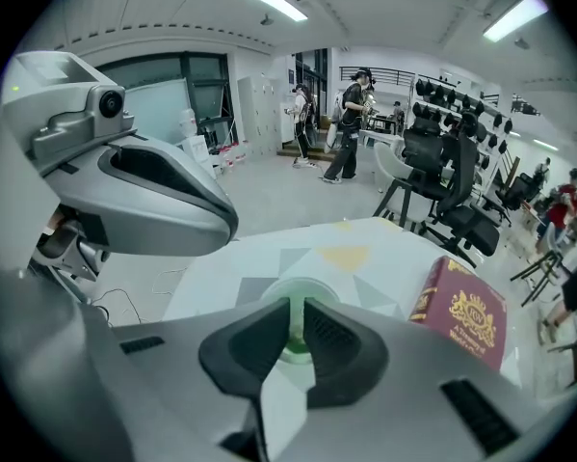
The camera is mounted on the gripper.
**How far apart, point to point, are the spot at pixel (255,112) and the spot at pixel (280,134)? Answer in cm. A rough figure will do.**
98

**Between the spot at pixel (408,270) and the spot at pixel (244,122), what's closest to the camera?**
spot at pixel (408,270)

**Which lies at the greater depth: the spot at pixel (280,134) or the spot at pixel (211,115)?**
spot at pixel (280,134)

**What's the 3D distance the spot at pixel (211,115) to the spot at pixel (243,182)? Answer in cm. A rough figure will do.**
203

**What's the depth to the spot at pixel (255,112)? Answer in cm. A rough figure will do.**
243

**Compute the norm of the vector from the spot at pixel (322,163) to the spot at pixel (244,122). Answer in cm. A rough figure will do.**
196

